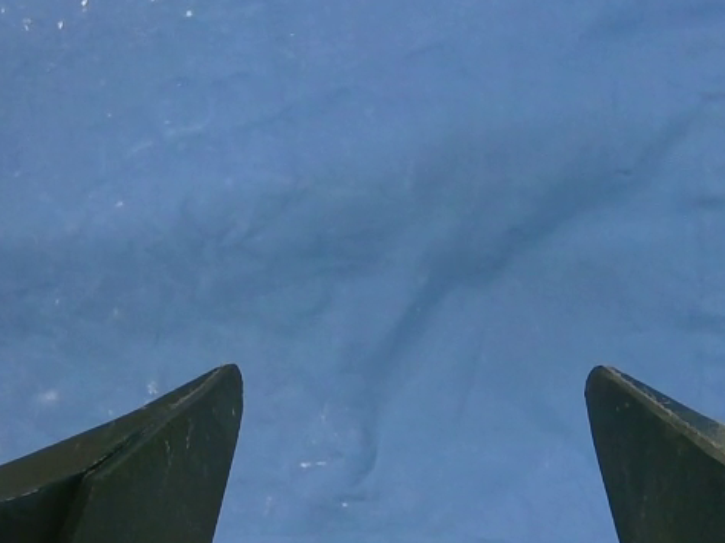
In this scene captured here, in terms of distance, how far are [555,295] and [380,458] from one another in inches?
4.75

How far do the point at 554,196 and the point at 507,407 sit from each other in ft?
0.34

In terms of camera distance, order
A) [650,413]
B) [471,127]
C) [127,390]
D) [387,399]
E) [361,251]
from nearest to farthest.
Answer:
1. [650,413]
2. [471,127]
3. [361,251]
4. [387,399]
5. [127,390]

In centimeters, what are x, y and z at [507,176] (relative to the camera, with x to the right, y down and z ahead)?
(6.1, -4.0, 25.1)

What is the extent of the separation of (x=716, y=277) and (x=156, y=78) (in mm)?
255

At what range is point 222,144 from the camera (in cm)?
26.7

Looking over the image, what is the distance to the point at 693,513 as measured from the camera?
0.09m

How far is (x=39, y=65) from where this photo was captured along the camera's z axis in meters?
0.27

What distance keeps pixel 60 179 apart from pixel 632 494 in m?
0.27

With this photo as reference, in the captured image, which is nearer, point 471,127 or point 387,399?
point 471,127

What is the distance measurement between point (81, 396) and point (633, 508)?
0.942 ft

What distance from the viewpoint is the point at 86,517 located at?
0.08 metres

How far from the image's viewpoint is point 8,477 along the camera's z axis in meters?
0.08

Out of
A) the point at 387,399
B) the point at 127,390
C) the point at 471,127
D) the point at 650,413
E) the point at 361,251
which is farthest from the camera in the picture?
the point at 127,390

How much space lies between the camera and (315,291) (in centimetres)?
28.0

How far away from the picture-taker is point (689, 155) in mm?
238

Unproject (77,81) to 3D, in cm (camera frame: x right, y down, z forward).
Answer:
(-12.0, -8.0, 27.1)

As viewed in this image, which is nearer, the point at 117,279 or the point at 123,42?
the point at 123,42

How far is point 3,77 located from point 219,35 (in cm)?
9.8

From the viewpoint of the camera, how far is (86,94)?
271 mm

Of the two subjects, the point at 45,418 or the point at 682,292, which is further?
the point at 45,418

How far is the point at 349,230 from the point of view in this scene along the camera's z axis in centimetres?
26.8

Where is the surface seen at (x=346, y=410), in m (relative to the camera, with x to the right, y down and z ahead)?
(-0.008, 0.069, 0.297)
